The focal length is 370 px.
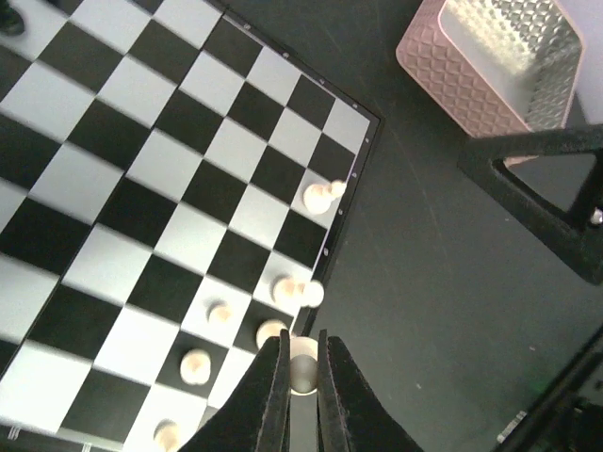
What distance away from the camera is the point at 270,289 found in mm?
231

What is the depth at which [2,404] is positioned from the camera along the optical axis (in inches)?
6.49

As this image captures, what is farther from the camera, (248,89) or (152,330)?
(248,89)

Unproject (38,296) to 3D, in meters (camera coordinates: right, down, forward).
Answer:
(-0.127, 0.033, 0.176)

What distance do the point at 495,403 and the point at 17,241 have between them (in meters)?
0.382

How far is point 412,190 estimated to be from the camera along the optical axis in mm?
321

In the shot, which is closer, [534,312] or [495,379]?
[495,379]

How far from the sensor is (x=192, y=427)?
0.199 m

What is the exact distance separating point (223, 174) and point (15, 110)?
0.108m

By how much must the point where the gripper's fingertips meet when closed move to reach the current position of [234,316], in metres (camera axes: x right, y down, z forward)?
(-0.041, 0.019, 0.122)

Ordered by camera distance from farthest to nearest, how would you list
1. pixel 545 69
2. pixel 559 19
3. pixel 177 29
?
pixel 545 69 > pixel 559 19 > pixel 177 29

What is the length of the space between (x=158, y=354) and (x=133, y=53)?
0.171m

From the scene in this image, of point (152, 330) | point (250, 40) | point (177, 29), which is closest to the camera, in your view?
point (152, 330)

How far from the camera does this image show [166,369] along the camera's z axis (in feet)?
0.648

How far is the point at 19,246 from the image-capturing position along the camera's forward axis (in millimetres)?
175

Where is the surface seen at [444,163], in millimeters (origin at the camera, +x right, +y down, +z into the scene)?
(133, -61, 347)

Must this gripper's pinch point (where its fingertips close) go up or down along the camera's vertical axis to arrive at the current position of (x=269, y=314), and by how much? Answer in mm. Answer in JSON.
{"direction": "down", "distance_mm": 20}

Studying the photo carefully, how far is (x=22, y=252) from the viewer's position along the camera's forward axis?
0.575 ft

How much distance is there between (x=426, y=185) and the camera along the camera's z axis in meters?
0.331

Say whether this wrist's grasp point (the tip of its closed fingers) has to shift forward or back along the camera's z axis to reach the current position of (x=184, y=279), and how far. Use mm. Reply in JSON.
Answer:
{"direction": "forward", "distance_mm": 113}

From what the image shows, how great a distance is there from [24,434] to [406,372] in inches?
9.59

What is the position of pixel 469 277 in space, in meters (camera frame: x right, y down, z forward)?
(0.154, 0.045, 0.340)

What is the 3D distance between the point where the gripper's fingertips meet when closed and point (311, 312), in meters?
0.150

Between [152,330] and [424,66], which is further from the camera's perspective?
[424,66]

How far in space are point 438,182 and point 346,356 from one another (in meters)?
0.292

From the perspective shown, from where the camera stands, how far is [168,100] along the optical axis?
218 mm

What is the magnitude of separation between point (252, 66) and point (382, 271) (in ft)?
0.587
